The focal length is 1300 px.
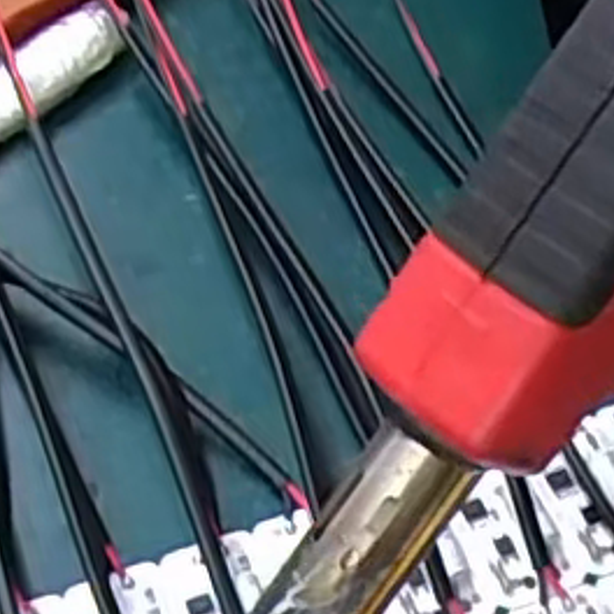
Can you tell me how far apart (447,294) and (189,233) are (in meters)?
0.14

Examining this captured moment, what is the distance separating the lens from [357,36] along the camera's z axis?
360 millimetres

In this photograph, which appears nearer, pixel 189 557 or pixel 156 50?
pixel 189 557

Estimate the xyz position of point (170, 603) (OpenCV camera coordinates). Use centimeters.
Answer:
(-2.7, 5.8, 25.5)

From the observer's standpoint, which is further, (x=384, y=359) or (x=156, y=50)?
(x=156, y=50)

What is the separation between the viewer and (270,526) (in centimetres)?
26.6

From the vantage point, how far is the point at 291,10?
355 mm

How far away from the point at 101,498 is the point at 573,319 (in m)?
0.13

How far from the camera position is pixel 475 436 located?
0.17 m

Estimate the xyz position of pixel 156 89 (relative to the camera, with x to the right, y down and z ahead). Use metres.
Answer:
(-0.038, -0.056, 0.333)

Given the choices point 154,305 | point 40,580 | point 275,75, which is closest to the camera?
point 40,580

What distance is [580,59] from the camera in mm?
173

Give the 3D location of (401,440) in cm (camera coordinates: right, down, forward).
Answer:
(1.3, 1.9, 18.7)

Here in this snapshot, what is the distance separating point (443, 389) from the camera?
0.575ft

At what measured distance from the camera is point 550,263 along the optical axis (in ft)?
0.56

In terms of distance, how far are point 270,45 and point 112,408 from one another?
112mm

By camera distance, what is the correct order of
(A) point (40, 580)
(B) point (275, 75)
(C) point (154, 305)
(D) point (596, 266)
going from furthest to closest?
(B) point (275, 75) → (C) point (154, 305) → (A) point (40, 580) → (D) point (596, 266)

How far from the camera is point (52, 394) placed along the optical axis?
28.6 cm

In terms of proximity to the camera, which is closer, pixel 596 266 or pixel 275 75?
pixel 596 266

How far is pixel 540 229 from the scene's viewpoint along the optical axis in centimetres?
17.2

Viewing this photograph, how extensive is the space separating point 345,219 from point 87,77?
80mm

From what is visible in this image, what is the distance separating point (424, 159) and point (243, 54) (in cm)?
5.8
